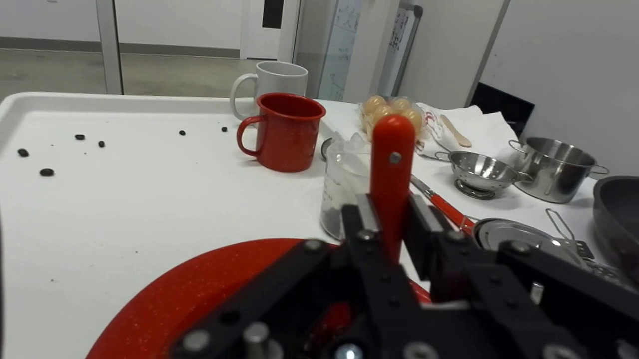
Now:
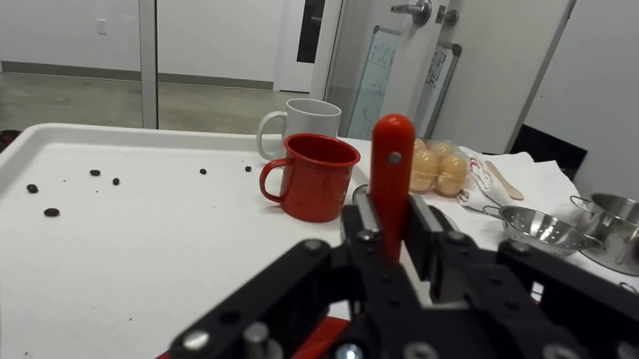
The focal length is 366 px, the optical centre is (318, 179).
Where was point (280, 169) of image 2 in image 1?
[255, 126]
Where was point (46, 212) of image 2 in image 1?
[41, 172]
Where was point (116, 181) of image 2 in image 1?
[101, 144]
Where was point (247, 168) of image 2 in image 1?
[224, 129]
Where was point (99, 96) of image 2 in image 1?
[56, 69]
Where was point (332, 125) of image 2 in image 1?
[300, 84]
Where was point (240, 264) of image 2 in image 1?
[225, 207]
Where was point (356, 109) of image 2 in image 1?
[324, 74]
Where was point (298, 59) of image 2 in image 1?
[264, 24]
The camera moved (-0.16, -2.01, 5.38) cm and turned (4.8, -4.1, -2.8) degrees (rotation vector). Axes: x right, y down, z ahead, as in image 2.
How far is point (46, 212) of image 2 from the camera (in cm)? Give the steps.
Same point in image 1: (41, 172)
Lens distortion: small
Without the rotation = (41, 172) rotated by (-4.8, 4.1, 2.8) degrees = (80, 190)
Parallax in x = 80 - 46 = 34 px
Pixels from centre = 80 - 318 = -238 px
Depth = (focal length * move right - pixels from centre * move ahead) / parallax = (366 * (-0.16) - (-238) * 5.38) / 34 = (-58.56 - (-1280.44)) / 34 = 1221.88 / 34 = 35.9 cm
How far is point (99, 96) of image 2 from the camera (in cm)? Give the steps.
Same point in image 1: (56, 69)
Lens distortion: small
Without the rotation = (56, 69) rotated by (-4.8, 4.1, 2.8) degrees = (103, 95)
Parallax in x = 103 - 99 = 4 px, too small to triangulate
Depth ~ 249.3 cm
